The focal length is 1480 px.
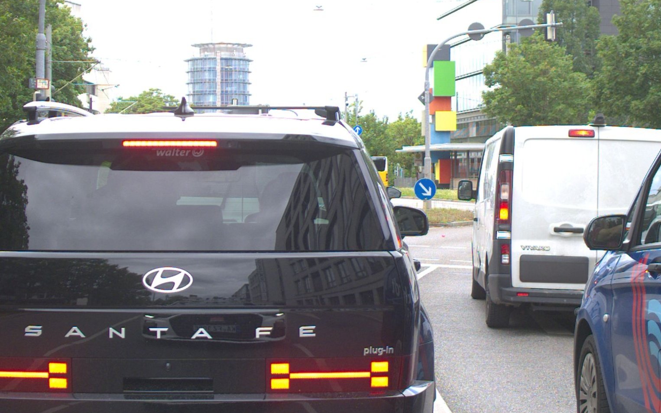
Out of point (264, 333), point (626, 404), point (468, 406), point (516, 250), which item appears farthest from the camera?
point (516, 250)

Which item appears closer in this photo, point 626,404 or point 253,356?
point 253,356

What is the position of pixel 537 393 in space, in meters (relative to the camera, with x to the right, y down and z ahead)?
(1.42, 1.28, 10.26)

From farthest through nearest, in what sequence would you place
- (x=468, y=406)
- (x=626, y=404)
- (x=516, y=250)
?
1. (x=516, y=250)
2. (x=468, y=406)
3. (x=626, y=404)

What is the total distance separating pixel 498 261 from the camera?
14561 mm

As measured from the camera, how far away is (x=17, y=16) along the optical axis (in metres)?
62.2

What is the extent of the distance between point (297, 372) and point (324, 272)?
14.0 inches

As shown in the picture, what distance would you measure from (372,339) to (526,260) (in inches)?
339

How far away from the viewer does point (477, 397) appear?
393 inches

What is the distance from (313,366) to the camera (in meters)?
4.97

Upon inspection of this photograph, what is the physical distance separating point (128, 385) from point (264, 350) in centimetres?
48

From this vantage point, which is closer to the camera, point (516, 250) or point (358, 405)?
point (358, 405)

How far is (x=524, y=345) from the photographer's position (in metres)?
12.9

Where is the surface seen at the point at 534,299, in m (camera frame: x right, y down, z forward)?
(1.83, 0.83, 13.35)

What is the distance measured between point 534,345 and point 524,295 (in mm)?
522

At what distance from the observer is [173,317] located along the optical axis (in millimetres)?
4871

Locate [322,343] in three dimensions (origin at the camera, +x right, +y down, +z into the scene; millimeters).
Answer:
(-27, 446, 4859)

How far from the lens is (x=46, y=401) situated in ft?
16.2

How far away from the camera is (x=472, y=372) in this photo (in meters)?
11.1

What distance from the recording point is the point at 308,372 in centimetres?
491

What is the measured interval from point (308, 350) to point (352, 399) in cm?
23

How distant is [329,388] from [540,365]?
6.98 metres
